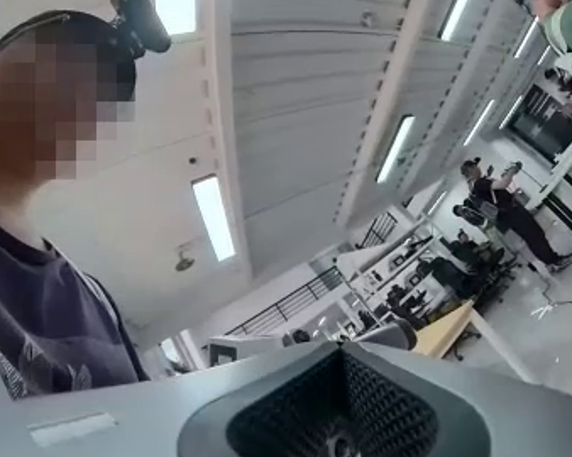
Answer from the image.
[request] How far is the surface at (447,219) from where the picture was taken (m)? Reply in plain English.
[reply] From where the picture was taken, the surface at (447,219) is about 3.99 m away.
[request] The surface at (232,56) — depth (m)? Reply in plain English.
[reply] As far as I can tell, the surface at (232,56) is 1.57 m from the camera.
[request] Where along the depth axis is the surface at (273,44), counting from the camera (m)? Reply in plain English.
[reply] Looking through the camera, the surface at (273,44) is about 1.63 m away.
[request] How far off is the surface at (273,44) from the surface at (136,242) (m)? Reply in plain English.
[reply] Straight-line distance, the surface at (136,242) to the surface at (273,44): 2.07 m.
[request] Less than 3.6 m from the camera: is that where the surface at (339,26) is?
[reply] Yes.
[request] From this vantage point, how far off is the surface at (486,313) (m)? Reply in plain English.
[reply] In this image, the depth of the surface at (486,313) is roughly 2.69 m.
[request] how far is the surface at (346,139) from the surface at (486,313) in real life
[m] Reply in plain English.
[reply] Between the surface at (486,313) and the surface at (346,139), the distance is 2.98 m.
[request] Quick one: depth of the surface at (346,139) (m)? Reply in plain English.
[reply] The photo places the surface at (346,139) at a depth of 2.94 m.
